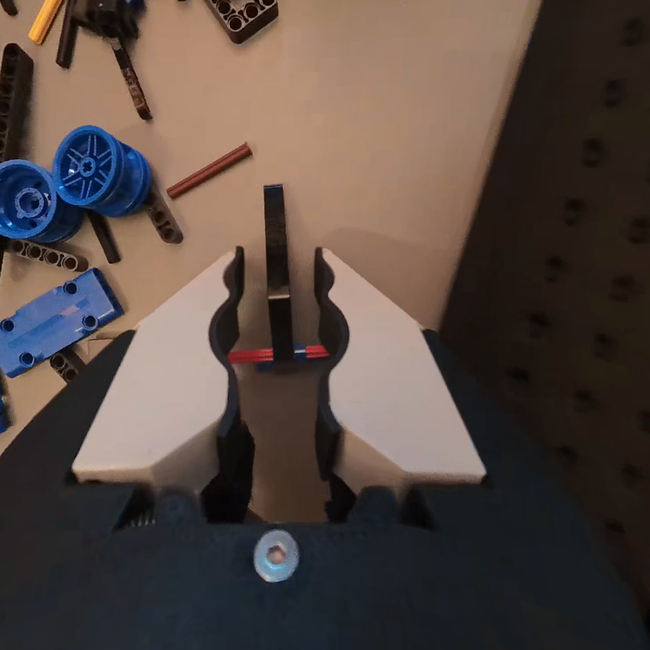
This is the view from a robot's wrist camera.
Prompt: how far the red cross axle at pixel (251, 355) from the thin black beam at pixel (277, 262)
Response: My estimate is 1.5 inches.

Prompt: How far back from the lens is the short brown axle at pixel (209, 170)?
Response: The camera is 5.8 inches from the short brown axle at pixel (209, 170).

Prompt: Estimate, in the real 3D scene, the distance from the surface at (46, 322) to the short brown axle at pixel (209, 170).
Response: I'd say 3.7 inches.

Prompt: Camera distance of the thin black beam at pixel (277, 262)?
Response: Roughly 5.7 inches from the viewpoint.

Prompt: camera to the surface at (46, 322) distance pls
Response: Somewhere near 5.8 inches.

